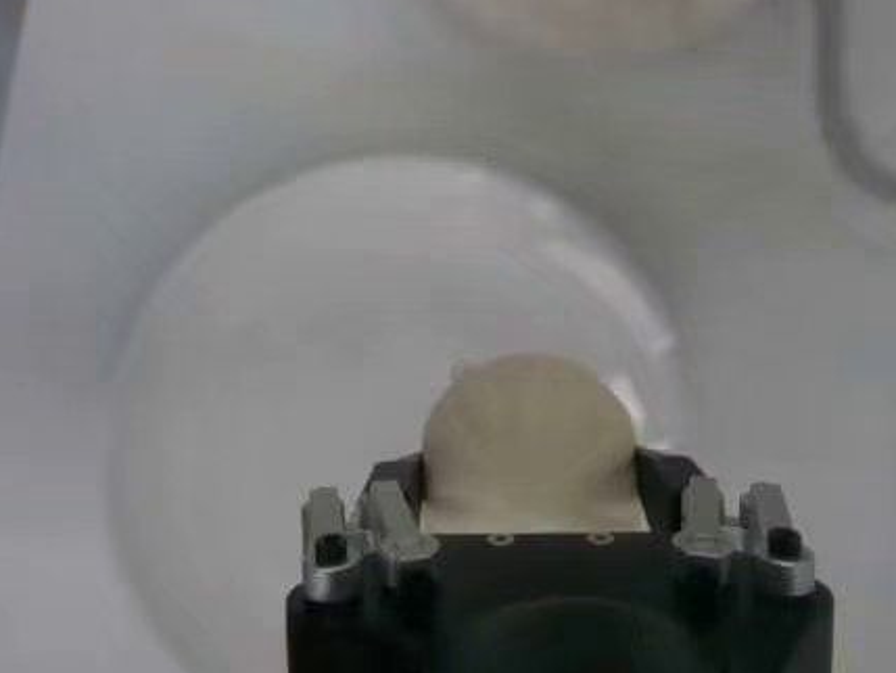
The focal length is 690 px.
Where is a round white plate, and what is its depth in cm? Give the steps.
Position in the image: (397, 268)
Edges: (113, 533), (601, 235)
Size in the image = √((601 − 113)² + (533 − 235)²) = 572 px
Actual size ≈ 30.3 cm
Distance = focal length × actual size / size in the image = 690 × 30.3 / 572 = 36.6 cm
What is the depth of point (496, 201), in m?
0.387
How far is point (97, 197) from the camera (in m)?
0.357
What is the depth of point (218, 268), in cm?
35.5
